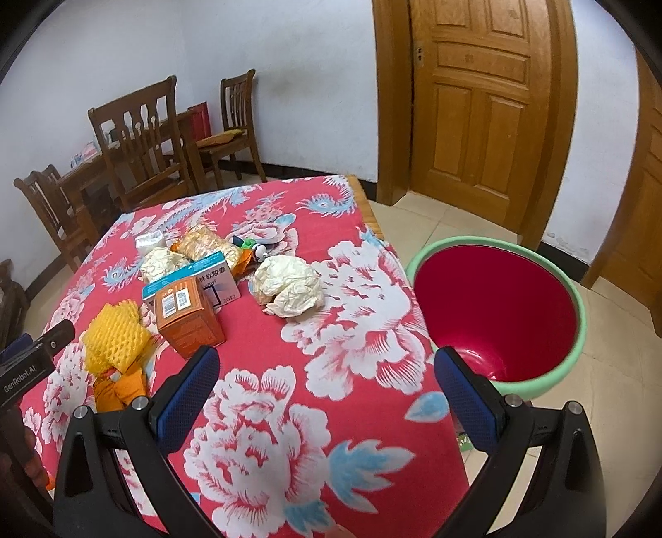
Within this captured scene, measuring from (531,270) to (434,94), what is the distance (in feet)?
4.28

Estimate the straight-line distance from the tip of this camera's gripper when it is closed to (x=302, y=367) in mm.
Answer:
71

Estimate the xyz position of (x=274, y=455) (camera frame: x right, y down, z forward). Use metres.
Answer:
(-0.037, 0.121, 0.136)

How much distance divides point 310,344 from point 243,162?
2.18m

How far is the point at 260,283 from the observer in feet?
0.71

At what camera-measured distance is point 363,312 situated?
222 mm

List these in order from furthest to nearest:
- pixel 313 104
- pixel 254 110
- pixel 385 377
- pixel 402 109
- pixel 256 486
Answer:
pixel 254 110 > pixel 313 104 > pixel 402 109 > pixel 385 377 > pixel 256 486

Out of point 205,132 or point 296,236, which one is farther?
point 205,132

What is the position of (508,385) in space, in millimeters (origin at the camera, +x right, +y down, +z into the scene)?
(160, 100, 169)

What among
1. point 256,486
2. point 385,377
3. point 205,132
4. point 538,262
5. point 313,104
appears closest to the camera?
point 256,486

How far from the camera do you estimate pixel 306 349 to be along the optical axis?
0.20 m

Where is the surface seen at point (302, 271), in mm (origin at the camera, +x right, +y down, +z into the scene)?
(-22, -3, 211)

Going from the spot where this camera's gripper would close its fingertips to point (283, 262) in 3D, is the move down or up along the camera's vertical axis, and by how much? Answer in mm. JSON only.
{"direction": "up", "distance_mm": 47}

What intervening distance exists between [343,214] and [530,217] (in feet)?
3.97

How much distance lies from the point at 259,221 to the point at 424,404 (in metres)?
0.31

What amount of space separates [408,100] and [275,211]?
130.4 centimetres

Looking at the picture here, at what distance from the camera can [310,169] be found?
1.66 meters

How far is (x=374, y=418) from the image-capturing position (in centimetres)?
15.3

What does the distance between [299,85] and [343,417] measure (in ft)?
5.55

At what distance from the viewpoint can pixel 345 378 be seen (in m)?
0.18

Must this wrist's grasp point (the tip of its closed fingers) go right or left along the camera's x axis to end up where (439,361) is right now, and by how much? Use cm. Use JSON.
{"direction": "right", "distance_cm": 4.8}

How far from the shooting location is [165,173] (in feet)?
3.04

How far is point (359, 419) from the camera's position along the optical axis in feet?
0.50

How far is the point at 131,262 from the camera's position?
31.2cm

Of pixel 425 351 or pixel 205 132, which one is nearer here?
pixel 425 351

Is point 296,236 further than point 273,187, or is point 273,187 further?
point 273,187

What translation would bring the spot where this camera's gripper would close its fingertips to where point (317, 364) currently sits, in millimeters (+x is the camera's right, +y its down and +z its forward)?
(-10, 33, 59)
